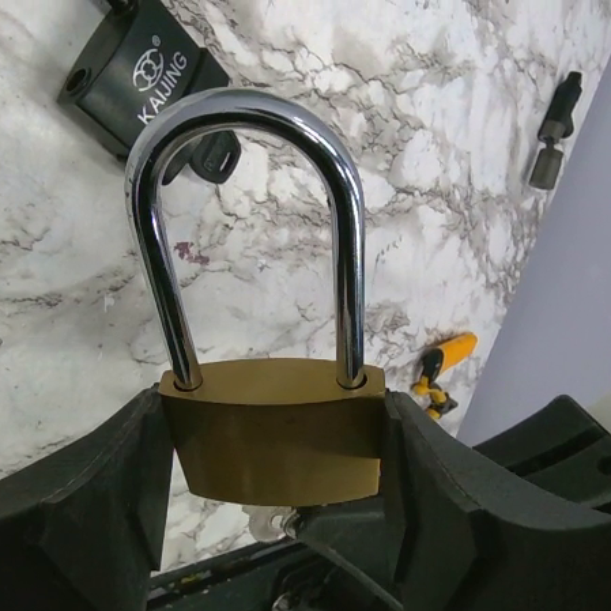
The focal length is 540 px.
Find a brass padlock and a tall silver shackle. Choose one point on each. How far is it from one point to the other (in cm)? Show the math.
Brass padlock: at (268, 432), depth ~ 12.8 cm
Tall silver shackle: at (218, 109), depth ~ 9.5 cm
Offset in the image plane ~ 6.4 cm
Depth offset = 12.8 - 9.5 = 3.3 cm
Straight-line distance = sqrt(offset in the image plane**2 + depth offset**2) = sqrt(6.4**2 + 3.3**2) = 7.2 cm
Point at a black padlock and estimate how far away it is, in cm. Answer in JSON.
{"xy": [139, 64], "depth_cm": 19.2}
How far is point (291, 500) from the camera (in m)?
0.137
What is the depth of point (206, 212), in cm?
27.5
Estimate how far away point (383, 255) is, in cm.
42.7
